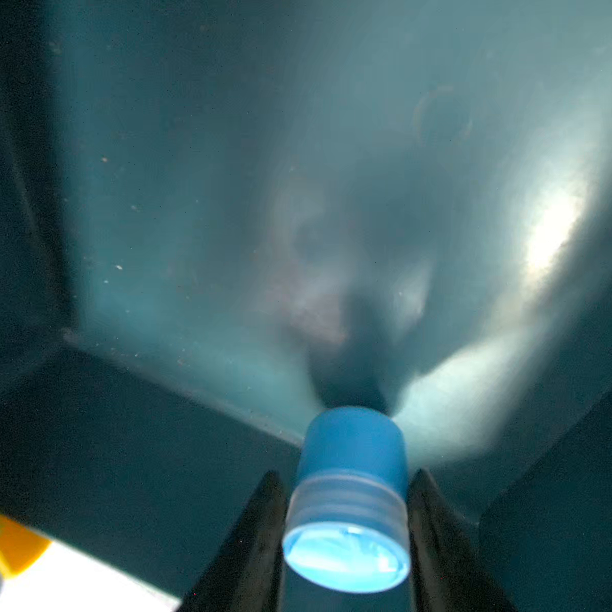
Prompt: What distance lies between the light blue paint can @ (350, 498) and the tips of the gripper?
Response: roughly 0.016 meters

